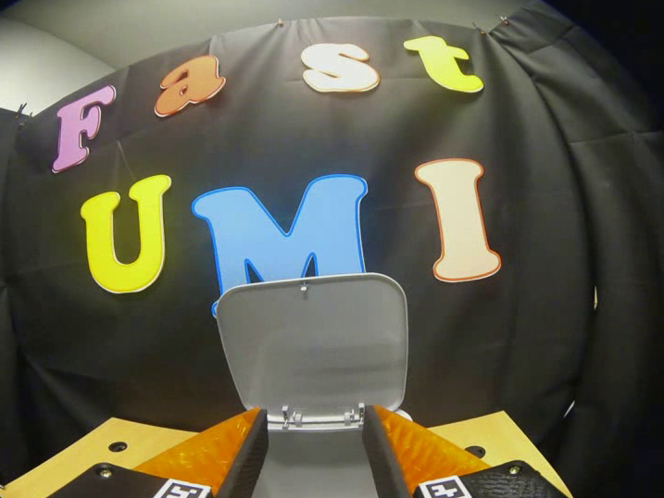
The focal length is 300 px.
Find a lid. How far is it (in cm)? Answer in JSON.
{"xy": [312, 328], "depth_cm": 27.8}
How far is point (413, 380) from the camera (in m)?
0.59
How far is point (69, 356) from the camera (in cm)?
61.2
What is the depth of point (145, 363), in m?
0.59
